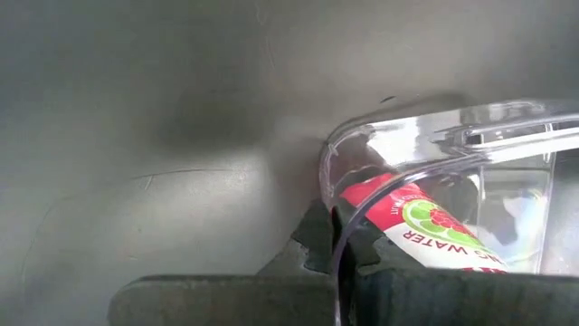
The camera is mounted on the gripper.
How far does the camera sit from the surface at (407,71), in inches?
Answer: ~6.7 in.
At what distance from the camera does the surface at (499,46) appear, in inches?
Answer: ~7.2 in.
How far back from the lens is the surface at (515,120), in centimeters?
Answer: ~18.9 cm.
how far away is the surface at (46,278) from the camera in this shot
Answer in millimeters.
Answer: ~154 mm.
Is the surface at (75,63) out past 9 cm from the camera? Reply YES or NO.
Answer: YES.
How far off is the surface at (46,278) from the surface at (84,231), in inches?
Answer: ~1.3 in.
